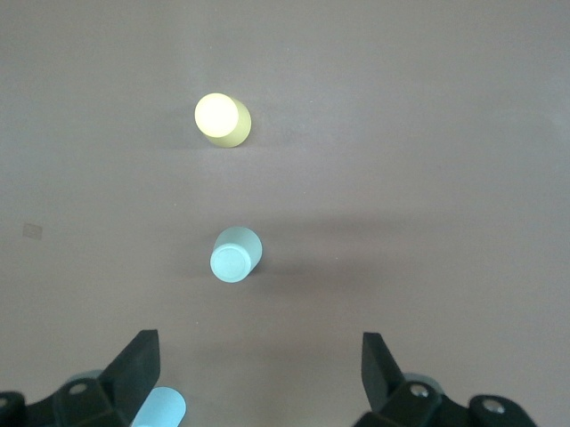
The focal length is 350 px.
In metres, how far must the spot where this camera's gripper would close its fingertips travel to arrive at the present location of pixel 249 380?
0.485

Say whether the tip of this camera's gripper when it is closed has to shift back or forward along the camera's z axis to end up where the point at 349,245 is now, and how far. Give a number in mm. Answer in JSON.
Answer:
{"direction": "forward", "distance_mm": 391}

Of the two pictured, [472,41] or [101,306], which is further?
[101,306]

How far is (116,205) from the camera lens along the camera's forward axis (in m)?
0.546

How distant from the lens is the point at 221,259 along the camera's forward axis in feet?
1.549

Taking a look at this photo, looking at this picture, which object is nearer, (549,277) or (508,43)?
(508,43)

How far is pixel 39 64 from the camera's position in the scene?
514mm

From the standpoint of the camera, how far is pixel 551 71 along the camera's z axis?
0.513 meters

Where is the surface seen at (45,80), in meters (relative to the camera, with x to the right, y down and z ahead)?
(-0.366, -0.204, 0.517)

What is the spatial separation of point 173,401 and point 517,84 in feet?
2.451

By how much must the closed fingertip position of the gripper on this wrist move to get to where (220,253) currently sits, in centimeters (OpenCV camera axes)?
(-8.0, -0.6, 30.7)

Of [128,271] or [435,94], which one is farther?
[128,271]

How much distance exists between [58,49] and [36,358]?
506 millimetres

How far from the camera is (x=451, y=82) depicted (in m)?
0.516

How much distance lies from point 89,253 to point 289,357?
372 millimetres

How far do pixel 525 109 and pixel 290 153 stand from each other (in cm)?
36.4

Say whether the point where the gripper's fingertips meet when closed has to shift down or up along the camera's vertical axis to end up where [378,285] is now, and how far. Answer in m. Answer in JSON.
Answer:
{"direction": "down", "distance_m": 0.055}

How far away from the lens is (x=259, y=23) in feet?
1.657

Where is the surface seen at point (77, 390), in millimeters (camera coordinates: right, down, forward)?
(-64, 53, 103)

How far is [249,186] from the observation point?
1.776 feet

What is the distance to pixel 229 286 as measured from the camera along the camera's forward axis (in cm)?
56.5

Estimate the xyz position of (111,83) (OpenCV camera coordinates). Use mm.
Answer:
(-266, -200, 518)

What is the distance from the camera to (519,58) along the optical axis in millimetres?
511

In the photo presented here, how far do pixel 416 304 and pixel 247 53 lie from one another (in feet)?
1.572

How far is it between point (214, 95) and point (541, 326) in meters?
0.636
